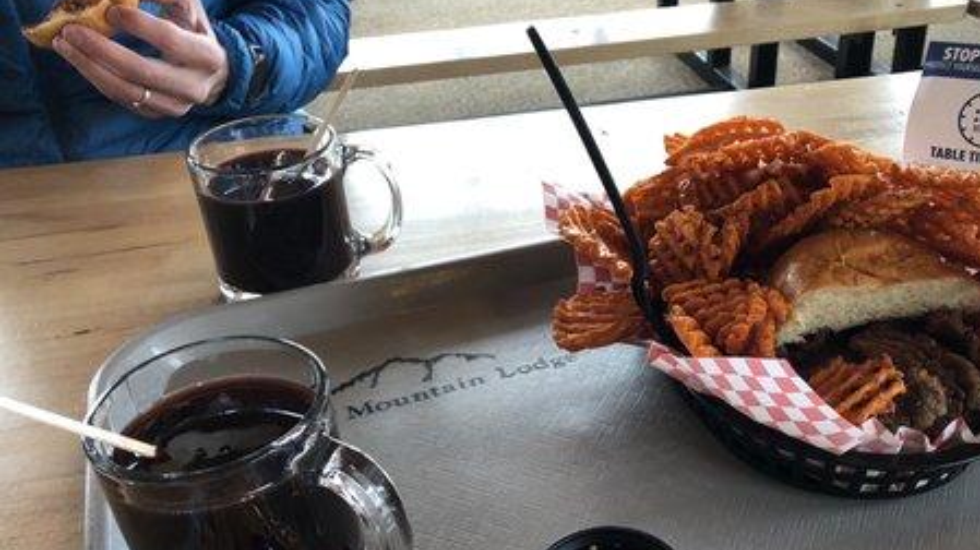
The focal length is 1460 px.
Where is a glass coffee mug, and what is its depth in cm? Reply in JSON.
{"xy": [247, 494], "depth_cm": 52.5}
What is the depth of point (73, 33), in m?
0.800
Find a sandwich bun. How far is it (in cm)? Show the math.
Pixel: (865, 282)
Edge pixels: (771, 284), (978, 282)
Apparent size = √((978 − 771)² + (284 − 282)²) = 207 px
Physical size ≈ 8.9 cm
Depth = focal length × physical size / apparent size = 1460 × 8.9 / 207 = 62.8 cm
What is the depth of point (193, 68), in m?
0.850
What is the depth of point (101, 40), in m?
0.804
